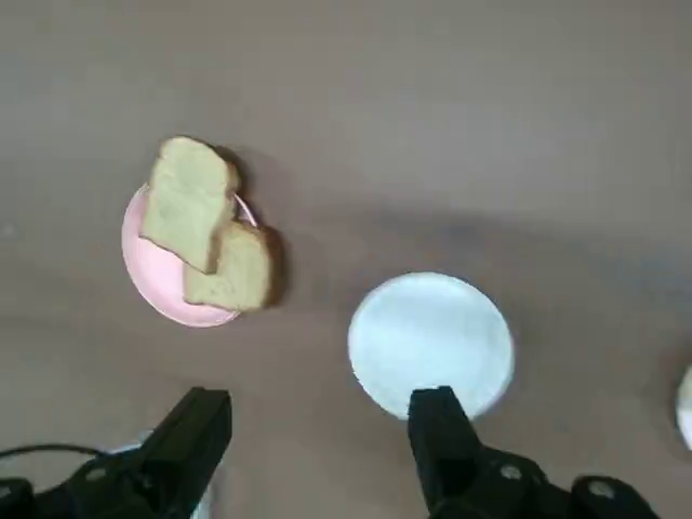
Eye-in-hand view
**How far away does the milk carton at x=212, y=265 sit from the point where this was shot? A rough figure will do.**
I don't see the milk carton anywhere in the frame.

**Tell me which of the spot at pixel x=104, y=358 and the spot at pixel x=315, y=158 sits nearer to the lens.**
the spot at pixel x=315, y=158

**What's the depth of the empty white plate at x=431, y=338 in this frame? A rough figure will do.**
approx. 49 centimeters

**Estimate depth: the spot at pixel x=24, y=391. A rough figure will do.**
approx. 68 centimeters

